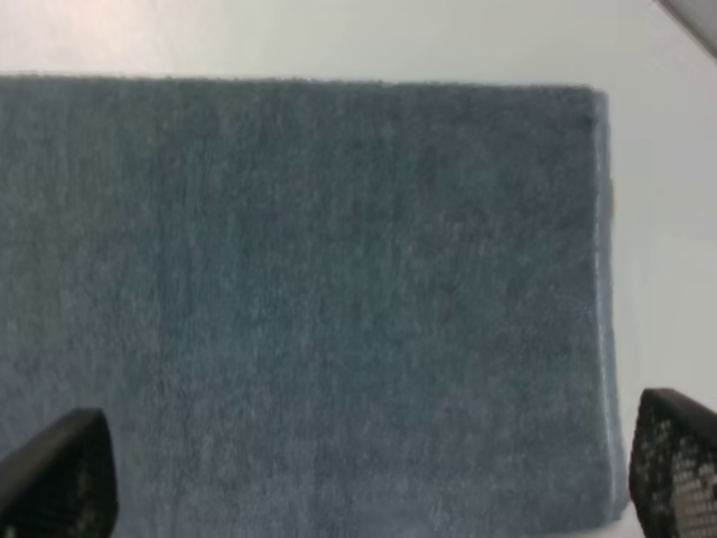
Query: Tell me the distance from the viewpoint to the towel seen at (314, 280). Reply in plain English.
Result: Its depth is about 27.0 centimeters.
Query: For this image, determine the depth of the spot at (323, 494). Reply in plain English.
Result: That's 27.3 centimeters.
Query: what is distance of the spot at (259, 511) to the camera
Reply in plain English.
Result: I'd say 27.1 centimeters.
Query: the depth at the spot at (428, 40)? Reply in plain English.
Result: That's 28.8 centimeters.
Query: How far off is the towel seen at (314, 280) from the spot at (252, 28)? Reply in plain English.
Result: They're about 10.7 centimeters apart.
